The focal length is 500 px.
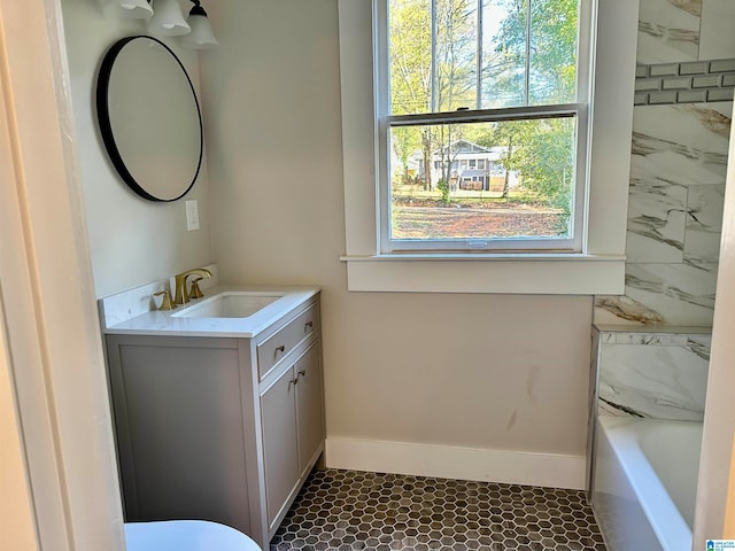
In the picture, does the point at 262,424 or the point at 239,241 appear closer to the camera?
the point at 262,424

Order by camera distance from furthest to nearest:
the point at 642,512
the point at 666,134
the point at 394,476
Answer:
the point at 394,476 > the point at 666,134 > the point at 642,512

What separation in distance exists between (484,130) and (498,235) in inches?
18.0

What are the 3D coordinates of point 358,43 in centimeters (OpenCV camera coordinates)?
(-4, -98, 210)

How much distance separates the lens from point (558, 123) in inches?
81.4

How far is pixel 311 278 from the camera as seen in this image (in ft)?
7.62

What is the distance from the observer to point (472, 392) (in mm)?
2262

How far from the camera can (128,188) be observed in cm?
183

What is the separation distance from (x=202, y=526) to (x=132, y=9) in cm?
169

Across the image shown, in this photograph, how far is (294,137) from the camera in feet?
7.34

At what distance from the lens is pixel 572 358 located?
7.06 ft

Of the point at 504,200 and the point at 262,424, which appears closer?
the point at 262,424

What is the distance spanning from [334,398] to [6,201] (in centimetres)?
204

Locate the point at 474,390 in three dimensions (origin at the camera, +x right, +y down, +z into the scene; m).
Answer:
(0.49, 0.52, 2.26)

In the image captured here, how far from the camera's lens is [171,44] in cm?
204

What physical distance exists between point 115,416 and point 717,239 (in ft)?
7.72

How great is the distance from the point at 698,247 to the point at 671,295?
0.22m

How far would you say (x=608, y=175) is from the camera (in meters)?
1.98

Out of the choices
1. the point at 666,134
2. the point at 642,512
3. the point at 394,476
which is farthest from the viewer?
the point at 394,476

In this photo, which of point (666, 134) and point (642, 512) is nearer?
point (642, 512)

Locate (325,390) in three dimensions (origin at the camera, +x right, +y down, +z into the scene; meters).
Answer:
(-0.20, 0.55, 2.39)

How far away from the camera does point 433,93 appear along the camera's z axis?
7.06 feet

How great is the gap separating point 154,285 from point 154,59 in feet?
2.87
